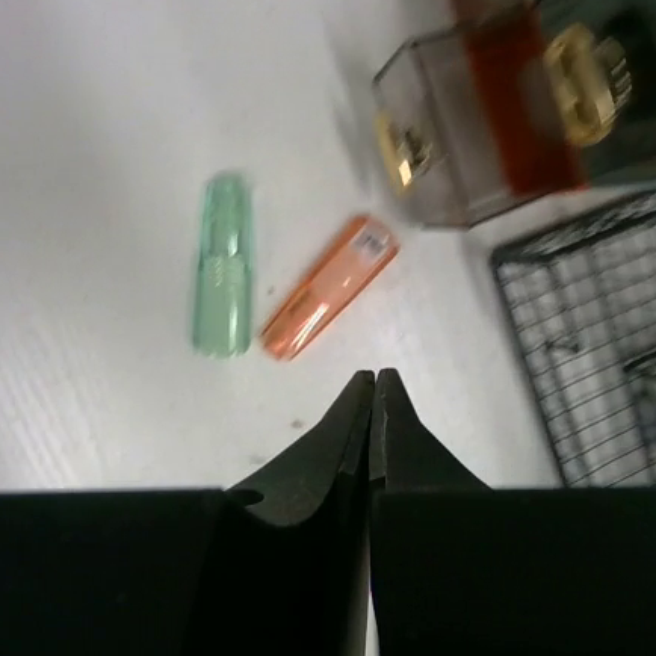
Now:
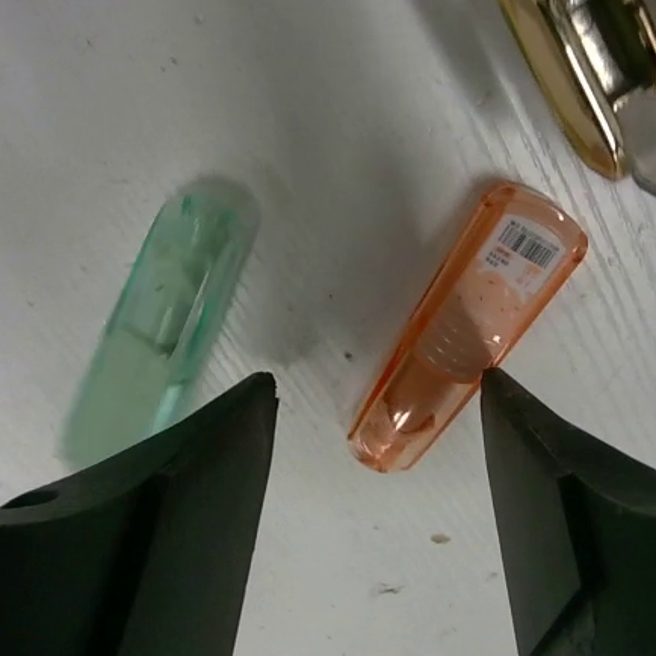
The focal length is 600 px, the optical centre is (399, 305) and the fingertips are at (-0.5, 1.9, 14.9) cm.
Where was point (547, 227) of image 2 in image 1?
[382, 236]
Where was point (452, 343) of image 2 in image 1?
[329, 285]
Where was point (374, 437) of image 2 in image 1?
[277, 336]
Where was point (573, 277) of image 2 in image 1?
[391, 271]
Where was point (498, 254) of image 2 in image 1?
[357, 244]
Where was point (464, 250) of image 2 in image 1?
[342, 239]
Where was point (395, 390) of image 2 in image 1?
[295, 308]
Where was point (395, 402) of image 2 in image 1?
[295, 315]
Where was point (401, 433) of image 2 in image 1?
[293, 335]
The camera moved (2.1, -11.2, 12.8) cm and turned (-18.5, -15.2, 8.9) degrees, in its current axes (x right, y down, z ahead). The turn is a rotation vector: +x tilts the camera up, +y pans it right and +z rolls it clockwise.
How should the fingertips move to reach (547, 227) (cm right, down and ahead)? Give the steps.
In image 1: (382, 236)
Lens distortion: small
With the camera's turn undone = (382, 236) rotated by (18.5, 15.2, -8.9) degrees = (522, 10)
Disparity in y = 10 - 227 = -217 px
Pixels from centre = 10 - 305 = -295 px
Depth = (focal length × move down - pixels from centre × move ahead) / disparity = (600 × (-11.2) - (-295) × 12.8) / (-217) = (-6720 - (-3776)) / (-217) = -2944 / (-217) = 13.6 cm
Right of the camera = (x - centre x) × depth / focal length = (547 - 399) × 13.6 / 600 = 3.4 cm
Down from the camera = (y - centre y) × depth / focal length = (227 - 305) × 13.6 / 600 = -1.8 cm
From the fingertips = (right, down, depth) - fingertips = (3.4, -1.8, 13.6) - (-0.5, 1.9, 14.9) = (3.9, -3.7, -1.3) cm
Between the fingers? no
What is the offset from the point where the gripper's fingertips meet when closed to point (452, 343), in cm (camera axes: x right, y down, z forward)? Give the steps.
In image 1: (329, 285)
Lens distortion: small
With the camera's turn undone = (329, 285) rotated by (18.5, 15.2, -8.9) degrees = (472, 80)
Disparity in y = 80 - 343 = -263 px
Pixels from centre = 80 - 305 = -225 px
Depth = (focal length × move down - pixels from centre × move ahead) / disparity = (600 × (-11.2) - (-225) × 12.8) / (-263) = (-6720 - (-2880)) / (-263) = -3840 / (-263) = 14.6 cm
Right of the camera = (x - centre x) × depth / focal length = (452 - 399) × 14.6 / 600 = 1.3 cm
Down from the camera = (y - centre y) × depth / focal length = (343 - 305) × 14.6 / 600 = 0.9 cm
From the fingertips = (right, down, depth) - fingertips = (1.3, 0.9, 14.6) - (-0.5, 1.9, 14.9) = (1.8, -1.0, -0.3) cm
Between the fingers? maybe
